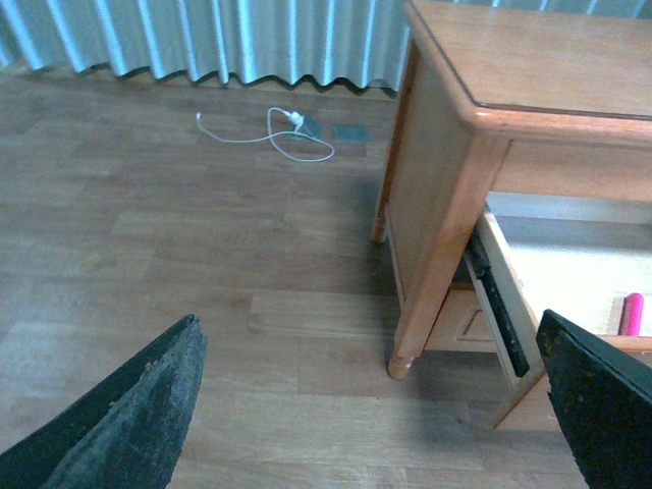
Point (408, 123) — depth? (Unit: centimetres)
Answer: 68.9
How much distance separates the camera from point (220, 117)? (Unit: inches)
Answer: 53.8
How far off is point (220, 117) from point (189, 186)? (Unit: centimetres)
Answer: 40.0
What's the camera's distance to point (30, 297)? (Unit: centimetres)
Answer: 79.2
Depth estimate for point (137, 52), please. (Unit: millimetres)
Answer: 1486
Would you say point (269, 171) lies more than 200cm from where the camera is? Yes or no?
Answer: no
